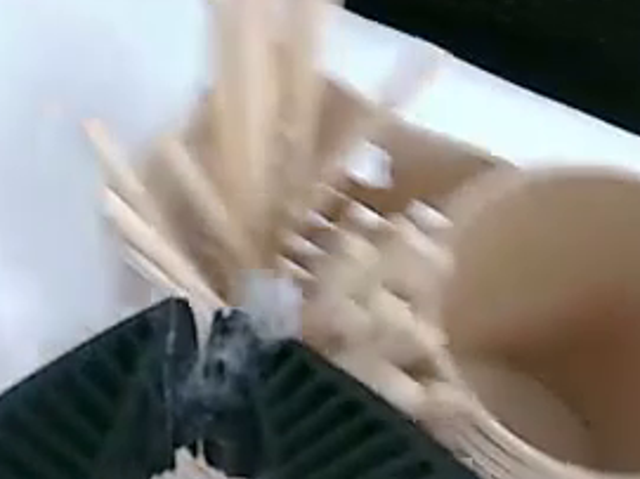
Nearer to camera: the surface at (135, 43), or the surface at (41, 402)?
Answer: The surface at (41, 402)
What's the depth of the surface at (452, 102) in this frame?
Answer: Approximately 0.470 metres
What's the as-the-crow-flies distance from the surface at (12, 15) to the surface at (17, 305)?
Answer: Approximately 0.147 metres
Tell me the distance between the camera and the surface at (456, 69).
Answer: Approximately 0.481 metres
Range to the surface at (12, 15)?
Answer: Approximately 0.468 metres
